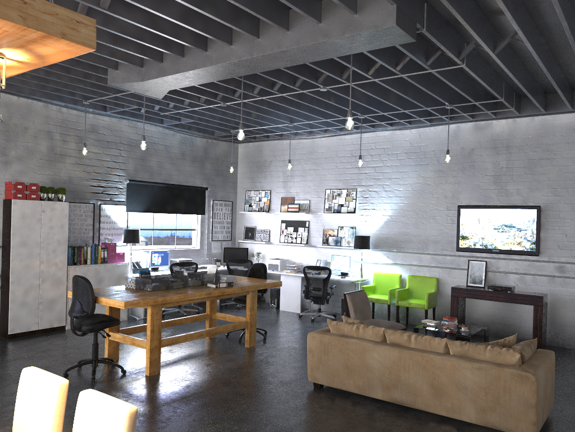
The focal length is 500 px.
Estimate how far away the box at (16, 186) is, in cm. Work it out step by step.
Edge pixels: (4, 186), (26, 186)
Physical size ≈ 31.7 cm
Apparent size = 26 - 4 = 22 px
Depth = focal length × physical size / apparent size = 500 × 31.7 / 22 = 720.5 cm
